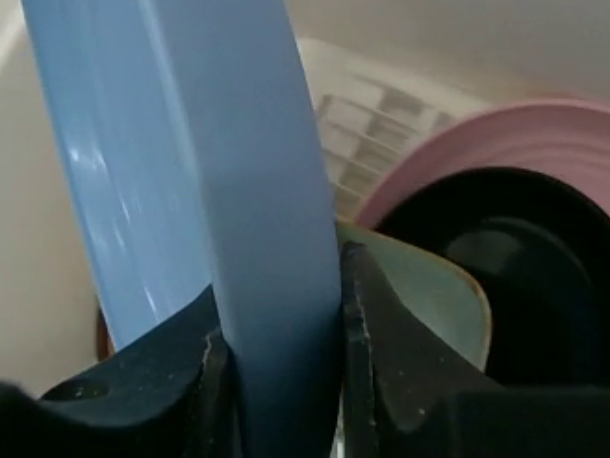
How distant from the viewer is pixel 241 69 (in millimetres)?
89

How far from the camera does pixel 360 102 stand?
1.284ft

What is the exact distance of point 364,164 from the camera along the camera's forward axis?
0.38 m

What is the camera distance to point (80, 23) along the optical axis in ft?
0.85

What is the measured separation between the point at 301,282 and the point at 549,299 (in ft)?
0.73

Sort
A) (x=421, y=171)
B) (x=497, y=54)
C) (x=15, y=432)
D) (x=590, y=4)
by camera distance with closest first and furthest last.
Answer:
(x=15, y=432)
(x=590, y=4)
(x=497, y=54)
(x=421, y=171)

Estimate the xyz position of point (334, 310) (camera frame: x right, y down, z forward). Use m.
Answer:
(0.004, 0.011, 0.105)

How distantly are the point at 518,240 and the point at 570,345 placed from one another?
4.9 centimetres

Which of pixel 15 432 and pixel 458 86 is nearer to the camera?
pixel 15 432

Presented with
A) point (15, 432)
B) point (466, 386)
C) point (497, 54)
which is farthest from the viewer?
point (497, 54)

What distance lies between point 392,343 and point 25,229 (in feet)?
1.02

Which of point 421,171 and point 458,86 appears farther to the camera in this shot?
point 458,86

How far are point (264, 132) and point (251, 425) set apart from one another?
38 millimetres

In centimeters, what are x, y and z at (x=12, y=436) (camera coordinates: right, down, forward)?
(-1.6, 1.1, 4.0)

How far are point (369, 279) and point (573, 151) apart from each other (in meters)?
0.21

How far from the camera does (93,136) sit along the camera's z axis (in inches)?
10.96

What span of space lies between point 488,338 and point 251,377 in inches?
7.68

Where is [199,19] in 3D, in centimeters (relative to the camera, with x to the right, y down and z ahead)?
(-1.2, -2.5, 8.5)

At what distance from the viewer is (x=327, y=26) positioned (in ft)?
1.26

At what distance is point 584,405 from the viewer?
33 millimetres

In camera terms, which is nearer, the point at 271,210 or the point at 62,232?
the point at 271,210

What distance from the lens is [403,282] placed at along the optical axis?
0.28 metres

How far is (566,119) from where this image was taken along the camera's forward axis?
29.7 cm
